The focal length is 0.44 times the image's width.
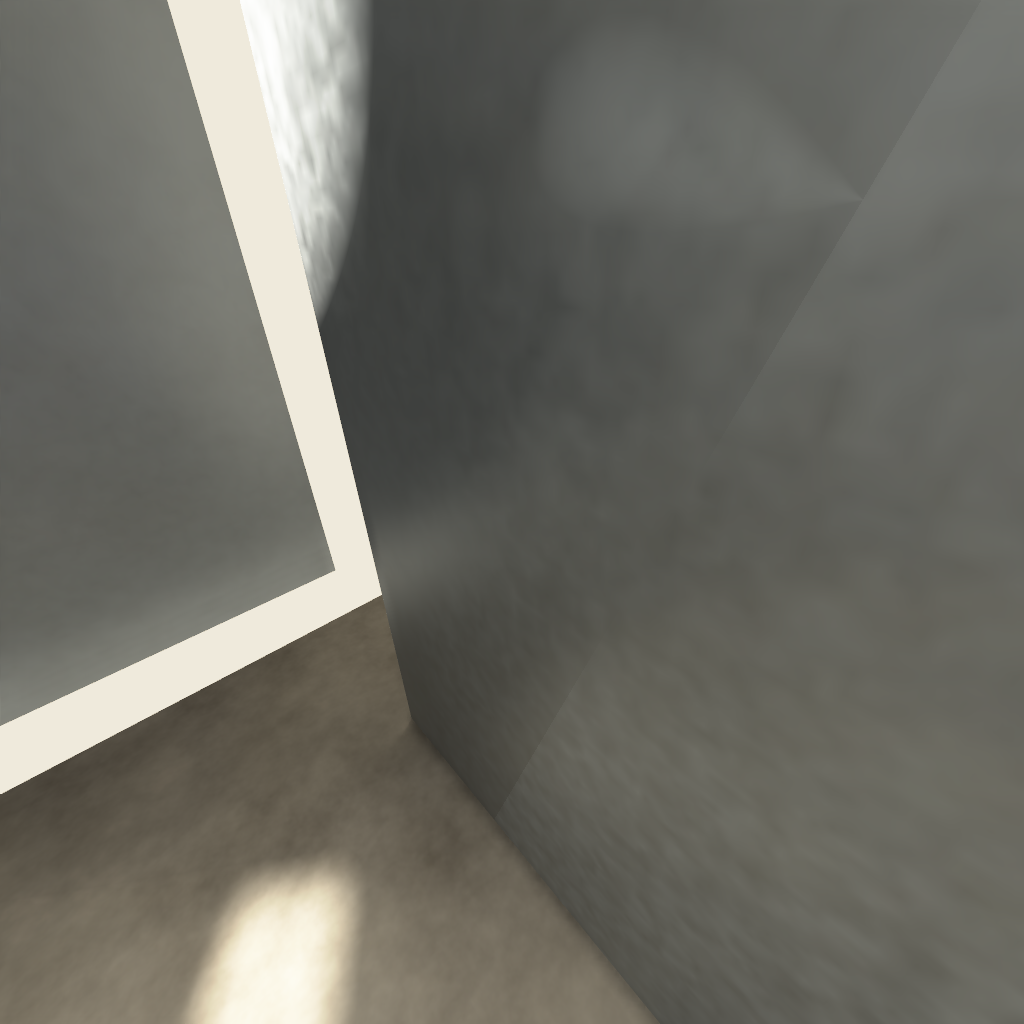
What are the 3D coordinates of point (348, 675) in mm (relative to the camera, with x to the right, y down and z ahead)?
(-763, 763, 2238)

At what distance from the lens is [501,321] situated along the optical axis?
694mm

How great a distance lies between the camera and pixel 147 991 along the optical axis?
4.372ft

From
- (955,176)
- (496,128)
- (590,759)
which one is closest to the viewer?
(955,176)

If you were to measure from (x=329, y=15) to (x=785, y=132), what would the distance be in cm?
75.5

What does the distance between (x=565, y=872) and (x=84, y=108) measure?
2.844m

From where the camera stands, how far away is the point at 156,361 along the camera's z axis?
197.3 cm

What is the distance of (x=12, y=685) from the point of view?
6.740 feet

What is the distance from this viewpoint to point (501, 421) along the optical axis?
783 mm

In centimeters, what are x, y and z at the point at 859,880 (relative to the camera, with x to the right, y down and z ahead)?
(42.7, 45.3, 58.9)

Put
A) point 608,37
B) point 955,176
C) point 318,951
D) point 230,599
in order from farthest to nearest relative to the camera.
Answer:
point 230,599
point 318,951
point 608,37
point 955,176

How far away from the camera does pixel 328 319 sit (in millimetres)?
1142

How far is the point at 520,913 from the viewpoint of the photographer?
4.752 feet

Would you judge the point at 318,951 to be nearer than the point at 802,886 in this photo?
No

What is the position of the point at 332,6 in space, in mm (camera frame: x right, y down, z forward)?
(-267, -751, 712)

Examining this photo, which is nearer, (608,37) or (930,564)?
(930,564)

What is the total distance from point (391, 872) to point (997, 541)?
1.816 m

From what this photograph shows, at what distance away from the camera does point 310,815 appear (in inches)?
67.46

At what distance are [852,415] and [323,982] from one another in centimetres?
185.9

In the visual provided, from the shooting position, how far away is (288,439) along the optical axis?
2.444 m

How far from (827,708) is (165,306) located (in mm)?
2464

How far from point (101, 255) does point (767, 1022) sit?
111.84 inches

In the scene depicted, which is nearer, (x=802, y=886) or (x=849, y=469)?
(x=849, y=469)
